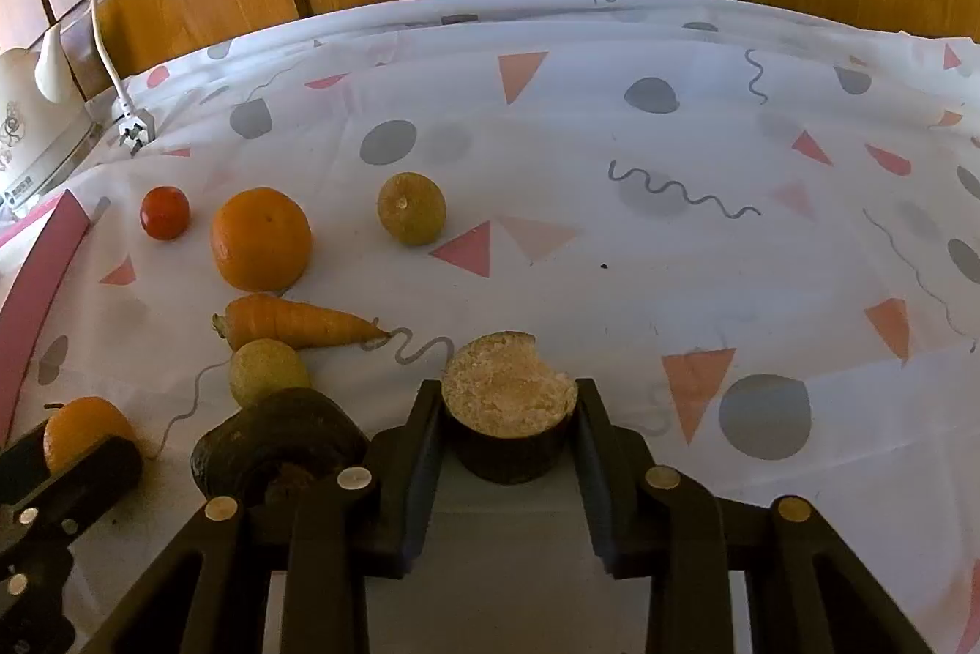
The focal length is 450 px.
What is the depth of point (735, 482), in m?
0.100
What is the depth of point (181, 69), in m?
0.313
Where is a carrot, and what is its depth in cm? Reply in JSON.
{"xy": [249, 318], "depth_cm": 13.0}
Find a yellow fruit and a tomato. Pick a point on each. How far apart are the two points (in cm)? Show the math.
Yellow fruit: at (412, 209), depth ≈ 15.8 cm
Tomato: at (164, 215), depth ≈ 17.4 cm
Difference in the image plane ≈ 13.4 cm
Depth difference = 17.4 - 15.8 = 1.6 cm
Distance = √(difference in the image plane² + depth difference²) = √(13.4² + 1.6²) = 13.5 cm
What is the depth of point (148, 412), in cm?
12.1
